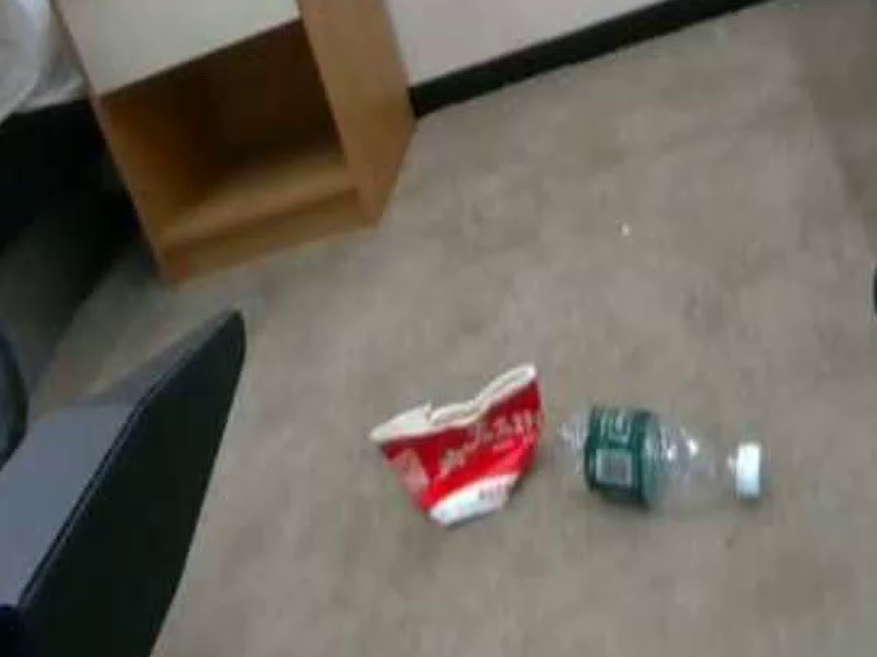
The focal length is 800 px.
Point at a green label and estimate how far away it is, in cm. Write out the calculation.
Pixel: (625, 433)
Edges: (586, 452), (656, 459)
Span in pixels = √((656 - 586)² + (459 - 452)²) = 70 px
Physical span ≈ 6.0 cm
Depth = focal length × physical span / span in pixels = 800 × 6.0 / 70 = 68.6 cm
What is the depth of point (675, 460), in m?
0.696
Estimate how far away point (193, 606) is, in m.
0.799
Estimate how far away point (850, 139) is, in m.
1.008
